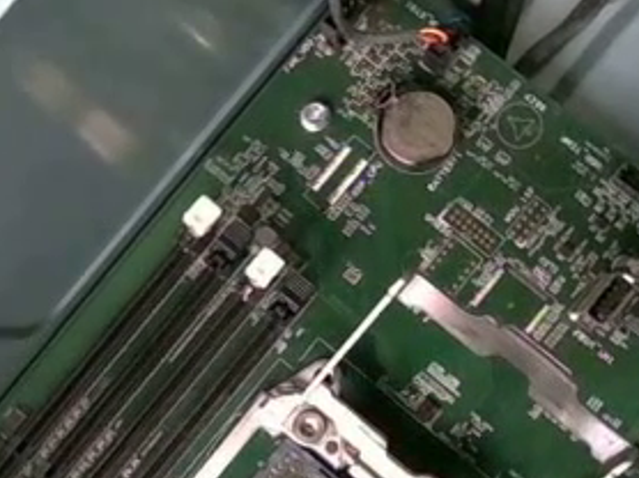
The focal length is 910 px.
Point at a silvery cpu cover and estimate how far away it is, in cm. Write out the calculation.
Pixel: (545, 373)
Edge pixels: (414, 280), (623, 449)
Apparent size = √((623 − 414)² + (449 − 280)²) = 269 px
Physical size ≈ 6.9 cm
Depth = focal length × physical size ÷ apparent size = 910 × 6.9 ÷ 269 = 23.3 cm
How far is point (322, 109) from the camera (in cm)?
24.5
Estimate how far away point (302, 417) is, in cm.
23.4
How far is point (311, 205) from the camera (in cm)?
24.5
